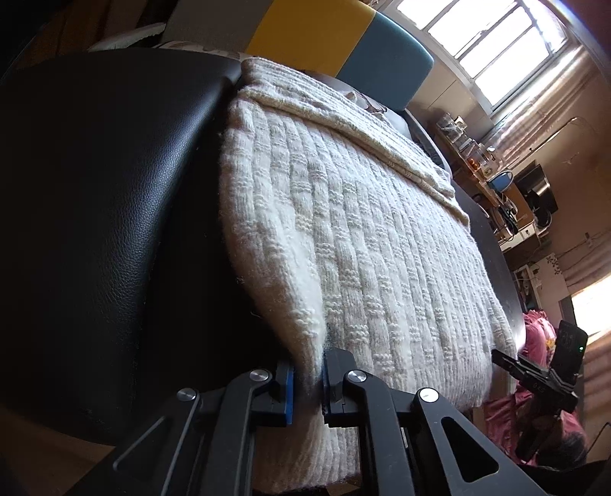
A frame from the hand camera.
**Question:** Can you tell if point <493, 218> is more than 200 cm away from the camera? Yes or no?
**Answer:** no

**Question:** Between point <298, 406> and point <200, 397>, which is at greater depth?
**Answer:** point <298, 406>

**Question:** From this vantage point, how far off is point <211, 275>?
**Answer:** 13.4 cm

